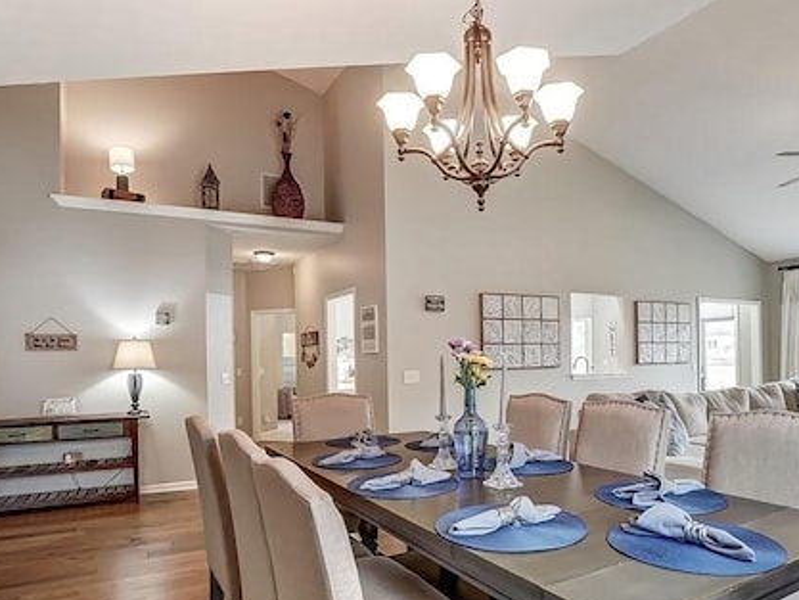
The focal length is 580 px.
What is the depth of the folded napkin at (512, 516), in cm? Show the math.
Opposite edges: (449, 531), (560, 508)
True size: about 29.6 cm
Size in pixels = sqrt((560 - 449)^2 + (531 - 508)^2) = 113 px
Distance = focal length * true size / size in pixels = 580 * 29.6 / 113 = 151.9 cm
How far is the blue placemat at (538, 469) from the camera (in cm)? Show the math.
Opposite edges: (511, 469), (573, 467)
True size: about 24.3 cm
Size in pixels = sqrt((573 - 511)^2 + (469 - 467)^2) = 62 px
Distance = focal length * true size / size in pixels = 580 * 24.3 / 62 = 227.3 cm
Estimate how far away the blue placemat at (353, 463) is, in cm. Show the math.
Opposite edges: (315, 464), (400, 461)
True size: about 35.2 cm
Size in pixels = sqrt((400 - 315)^2 + (464 - 461)^2) = 85 px
Distance = focal length * true size / size in pixels = 580 * 35.2 / 85 = 240.2 cm
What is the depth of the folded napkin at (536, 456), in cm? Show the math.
Opposite edges: (511, 455), (563, 460)
True size: about 20.9 cm
Size in pixels = sqrt((563 - 511)^2 + (460 - 455)^2) = 52 px
Distance = focal length * true size / size in pixels = 580 * 20.9 / 52 = 233.1 cm
